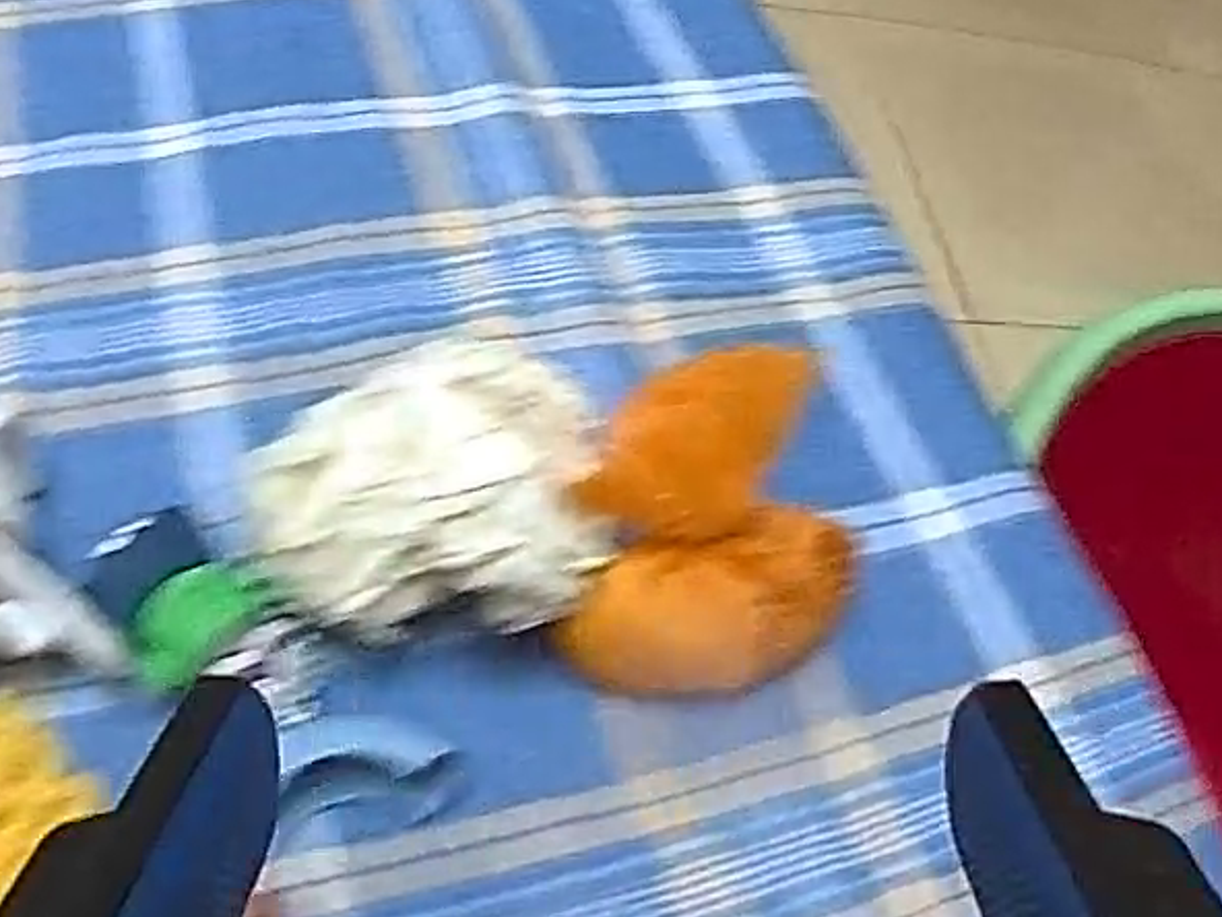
Q: What depth would a depth sensor at the camera report for the cream crumpled wad near (438,484)?
A: 21.1cm
Q: Width of the cream crumpled wad near (438,484) please.
A: 6.1cm
Q: What distance separates the tablecloth near (603,164) from the camera?
A: 34.2cm
